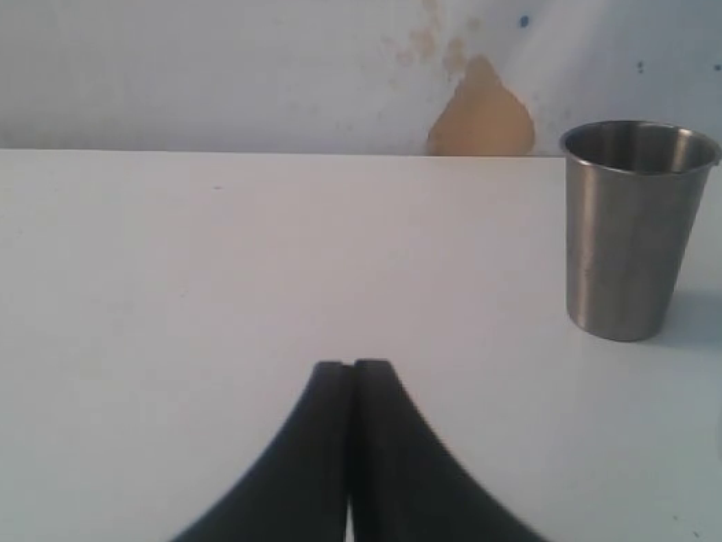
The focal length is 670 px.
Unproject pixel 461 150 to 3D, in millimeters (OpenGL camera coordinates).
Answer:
(109, 130, -724)

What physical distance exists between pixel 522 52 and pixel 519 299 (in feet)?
0.97

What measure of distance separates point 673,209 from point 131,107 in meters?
0.57

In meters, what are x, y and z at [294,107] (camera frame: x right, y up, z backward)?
(-0.072, 0.176, -0.715)

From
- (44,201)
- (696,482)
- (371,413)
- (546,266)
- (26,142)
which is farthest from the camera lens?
(26,142)

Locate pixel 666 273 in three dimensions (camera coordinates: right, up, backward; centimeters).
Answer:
(18.4, -0.1, -41.8)

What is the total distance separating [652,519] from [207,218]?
0.42 m

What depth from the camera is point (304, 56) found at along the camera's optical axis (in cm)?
68.4

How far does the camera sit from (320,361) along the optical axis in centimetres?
42.8

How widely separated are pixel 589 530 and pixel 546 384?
3.90 inches

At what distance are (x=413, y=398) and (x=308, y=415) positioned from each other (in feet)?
1.02

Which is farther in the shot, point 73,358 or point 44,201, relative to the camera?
point 44,201

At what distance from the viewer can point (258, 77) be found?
701mm

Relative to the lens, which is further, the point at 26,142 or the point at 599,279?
the point at 26,142

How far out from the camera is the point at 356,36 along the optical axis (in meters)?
0.67

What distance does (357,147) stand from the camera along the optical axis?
73.4 centimetres

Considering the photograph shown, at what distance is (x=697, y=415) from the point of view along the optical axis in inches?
15.27

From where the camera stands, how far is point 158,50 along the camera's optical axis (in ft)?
2.28

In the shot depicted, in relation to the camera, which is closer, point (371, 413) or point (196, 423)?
point (371, 413)

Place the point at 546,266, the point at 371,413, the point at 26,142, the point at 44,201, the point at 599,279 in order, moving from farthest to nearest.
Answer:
the point at 26,142, the point at 44,201, the point at 546,266, the point at 599,279, the point at 371,413

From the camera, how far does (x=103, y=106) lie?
73.8cm

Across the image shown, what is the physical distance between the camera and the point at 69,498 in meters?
0.34

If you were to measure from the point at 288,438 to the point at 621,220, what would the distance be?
0.35m
